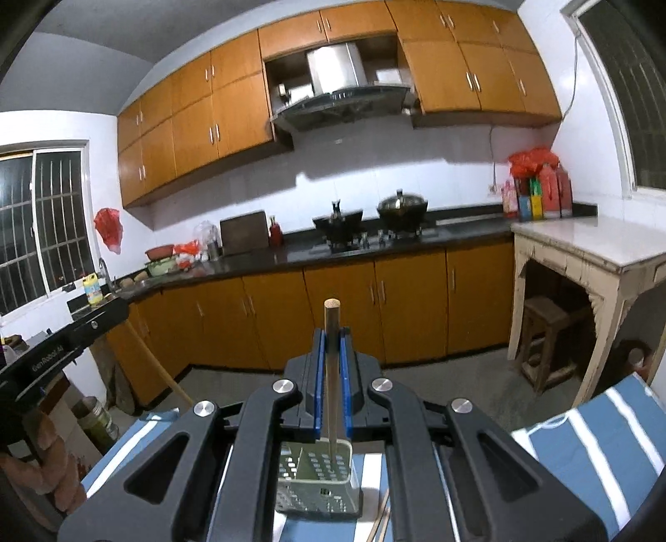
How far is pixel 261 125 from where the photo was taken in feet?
4.508

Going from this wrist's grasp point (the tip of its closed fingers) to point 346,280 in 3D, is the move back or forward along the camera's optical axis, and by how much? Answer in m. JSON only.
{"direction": "forward", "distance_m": 1.213}

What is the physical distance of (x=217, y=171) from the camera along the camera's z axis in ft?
5.784

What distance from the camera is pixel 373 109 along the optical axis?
4.657 ft

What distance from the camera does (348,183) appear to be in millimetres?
1747

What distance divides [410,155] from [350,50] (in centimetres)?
85.7

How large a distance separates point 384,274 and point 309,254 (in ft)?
1.435

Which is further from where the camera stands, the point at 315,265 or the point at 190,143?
the point at 190,143

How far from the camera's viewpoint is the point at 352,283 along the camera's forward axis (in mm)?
1342

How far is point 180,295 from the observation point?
61.78 inches

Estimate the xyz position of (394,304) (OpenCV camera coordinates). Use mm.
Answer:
(332, 178, 1338)

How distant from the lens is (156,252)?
183.1cm

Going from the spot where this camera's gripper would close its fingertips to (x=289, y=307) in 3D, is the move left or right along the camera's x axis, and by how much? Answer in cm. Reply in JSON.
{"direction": "left", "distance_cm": 24.4}

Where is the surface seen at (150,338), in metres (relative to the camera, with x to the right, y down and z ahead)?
(-1.263, 0.470, 1.405)

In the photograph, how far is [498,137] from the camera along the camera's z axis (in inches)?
56.89

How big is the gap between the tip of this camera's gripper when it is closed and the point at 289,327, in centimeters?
141.2

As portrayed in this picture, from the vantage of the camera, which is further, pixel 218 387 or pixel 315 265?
pixel 218 387

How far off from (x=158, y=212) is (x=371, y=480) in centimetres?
268.3

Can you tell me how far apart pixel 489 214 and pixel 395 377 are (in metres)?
1.318

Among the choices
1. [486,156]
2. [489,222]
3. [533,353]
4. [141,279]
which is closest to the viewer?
[533,353]

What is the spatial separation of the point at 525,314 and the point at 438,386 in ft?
1.988

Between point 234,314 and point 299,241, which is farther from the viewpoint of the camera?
point 299,241

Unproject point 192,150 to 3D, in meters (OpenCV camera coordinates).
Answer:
(-0.996, -0.852, 1.488)

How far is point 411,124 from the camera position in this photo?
61.27 inches

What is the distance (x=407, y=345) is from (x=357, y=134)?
1.443 metres

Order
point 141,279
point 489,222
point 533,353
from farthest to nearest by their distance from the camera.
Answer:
point 141,279
point 489,222
point 533,353

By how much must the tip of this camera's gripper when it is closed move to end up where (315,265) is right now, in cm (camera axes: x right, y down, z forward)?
(-9.2, -6.2, 122.0)
